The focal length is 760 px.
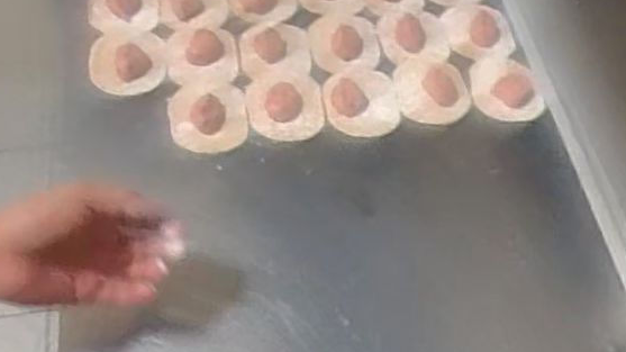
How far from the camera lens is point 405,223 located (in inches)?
27.17

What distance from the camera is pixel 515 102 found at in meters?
0.766

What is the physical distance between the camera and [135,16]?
2.684 ft

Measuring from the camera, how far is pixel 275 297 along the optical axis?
0.645m

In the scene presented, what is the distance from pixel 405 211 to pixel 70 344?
30.4 cm

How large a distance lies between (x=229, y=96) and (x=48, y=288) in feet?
1.001

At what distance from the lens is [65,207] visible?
0.509 meters

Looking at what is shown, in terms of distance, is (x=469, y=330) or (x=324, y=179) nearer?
(x=469, y=330)

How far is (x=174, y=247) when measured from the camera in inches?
21.58

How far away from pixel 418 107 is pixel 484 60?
99 mm

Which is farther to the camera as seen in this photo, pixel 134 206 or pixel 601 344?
pixel 601 344

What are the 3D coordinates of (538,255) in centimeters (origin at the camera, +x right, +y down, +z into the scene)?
(20.1, 7.1, 67.4)

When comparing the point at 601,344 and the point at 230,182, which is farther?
the point at 230,182

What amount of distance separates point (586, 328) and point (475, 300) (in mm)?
94

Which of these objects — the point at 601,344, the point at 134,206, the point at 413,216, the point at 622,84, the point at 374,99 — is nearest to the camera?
the point at 134,206

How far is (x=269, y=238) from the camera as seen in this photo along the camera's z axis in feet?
2.204

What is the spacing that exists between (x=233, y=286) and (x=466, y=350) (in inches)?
7.96

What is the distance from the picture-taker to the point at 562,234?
2.237ft

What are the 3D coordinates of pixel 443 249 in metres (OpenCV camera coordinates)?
(0.116, 0.065, 0.679)

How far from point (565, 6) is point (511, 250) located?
1.270ft

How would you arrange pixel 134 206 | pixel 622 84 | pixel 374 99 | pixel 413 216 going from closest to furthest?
1. pixel 134 206
2. pixel 413 216
3. pixel 374 99
4. pixel 622 84

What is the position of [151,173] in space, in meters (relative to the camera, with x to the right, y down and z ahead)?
(-0.146, -0.002, 0.697)

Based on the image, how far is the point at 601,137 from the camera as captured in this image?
0.944 m
